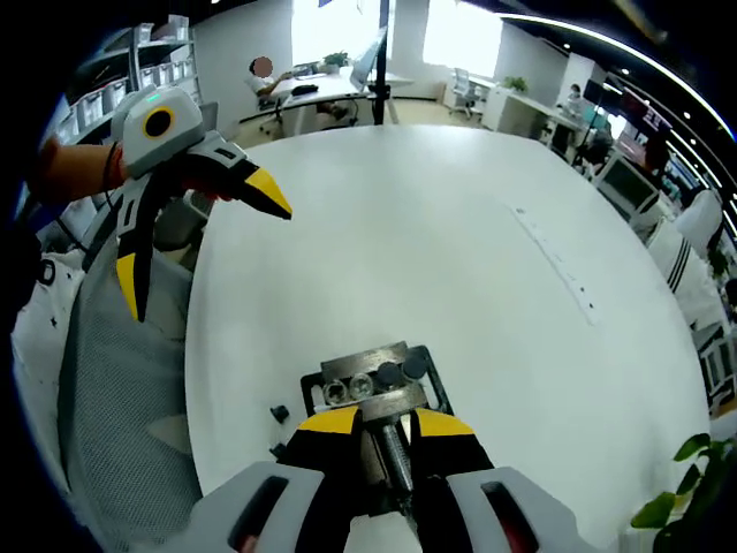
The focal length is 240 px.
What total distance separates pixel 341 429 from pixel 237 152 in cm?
21.2

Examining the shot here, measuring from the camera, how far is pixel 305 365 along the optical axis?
0.800 feet

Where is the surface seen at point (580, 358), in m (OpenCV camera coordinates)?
(0.290, 0.095, 0.255)

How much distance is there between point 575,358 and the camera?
0.255 m

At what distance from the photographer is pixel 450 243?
13.91 inches

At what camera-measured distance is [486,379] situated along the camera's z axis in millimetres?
243

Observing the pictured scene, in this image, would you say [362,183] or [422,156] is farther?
[422,156]

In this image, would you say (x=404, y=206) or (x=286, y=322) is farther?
(x=404, y=206)

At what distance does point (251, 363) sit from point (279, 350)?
0.121ft

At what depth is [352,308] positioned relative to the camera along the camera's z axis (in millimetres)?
285

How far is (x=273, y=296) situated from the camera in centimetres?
28.8

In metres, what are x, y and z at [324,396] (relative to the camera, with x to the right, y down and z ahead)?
(-0.045, 0.085, 0.184)

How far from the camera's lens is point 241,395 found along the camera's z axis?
21.8cm

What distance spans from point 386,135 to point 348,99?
0.684ft

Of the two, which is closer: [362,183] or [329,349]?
[329,349]

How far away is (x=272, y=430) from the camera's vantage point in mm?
202

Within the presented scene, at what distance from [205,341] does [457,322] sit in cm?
31.6

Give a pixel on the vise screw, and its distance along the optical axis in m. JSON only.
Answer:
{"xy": [397, 451], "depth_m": 0.170}
